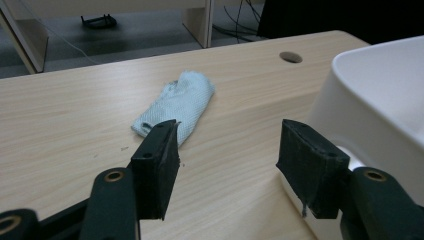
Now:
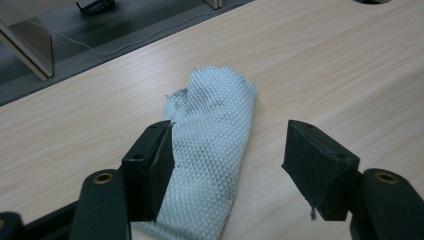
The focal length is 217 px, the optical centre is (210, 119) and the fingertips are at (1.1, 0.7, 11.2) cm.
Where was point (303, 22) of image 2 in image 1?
[250, 63]
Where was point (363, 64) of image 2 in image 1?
[274, 88]
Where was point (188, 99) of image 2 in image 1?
[177, 86]
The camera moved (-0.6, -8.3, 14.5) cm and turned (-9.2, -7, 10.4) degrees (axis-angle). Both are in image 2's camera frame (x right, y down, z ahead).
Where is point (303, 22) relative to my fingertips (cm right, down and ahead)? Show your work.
Match in image 1: (250, 63)
Lens distortion: small
Without the rotation = (250, 63) rotated by (9.2, 7, -10.4) degrees = (266, 12)
Parallax in x = 266 - 303 = -37 px
Pixels from centre = 266 - 210 = 56 px
Depth = (focal length * move right - pixels from centre * move ahead) / parallax = (217 * (-0.6) - 56 * 14.5) / (-37) = (-130.2 - 812) / (-37) = -942.2 / (-37) = 25.5 cm
Right of the camera = (x - centre x) * depth / focal length = (303 - 210) * 25.5 / 217 = 10.9 cm
Down from the camera = (y - centre y) * depth / focal length = (22 - 119) * 25.5 / 217 = -11.4 cm
Offset = (right, down, depth) - fingertips = (10.9, -11.4, 25.5) - (1.1, 0.7, 11.2) = (9.8, -12.1, 14.3) cm
Between the fingers? no
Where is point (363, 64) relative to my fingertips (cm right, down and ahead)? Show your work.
Match in image 1: (274, 88)
Lens distortion: small
Without the rotation = (274, 88) rotated by (9.2, 7, -10.4) degrees = (297, 34)
Parallax in x = 297 - 363 = -66 px
Pixels from centre = 297 - 210 = 87 px
Depth = (focal length * move right - pixels from centre * move ahead) / parallax = (217 * (-0.6) - 87 * 14.5) / (-66) = (-130.2 - 1261.5) / (-66) = -1391.7 / (-66) = 21.1 cm
Right of the camera = (x - centre x) * depth / focal length = (363 - 210) * 21.1 / 217 = 14.9 cm
Down from the camera = (y - centre y) * depth / focal length = (64 - 119) * 21.1 / 217 = -5.3 cm
Offset = (right, down, depth) - fingertips = (14.9, -5.3, 21.1) - (1.1, 0.7, 11.2) = (13.8, -6.0, 9.9) cm
Between the fingers? no
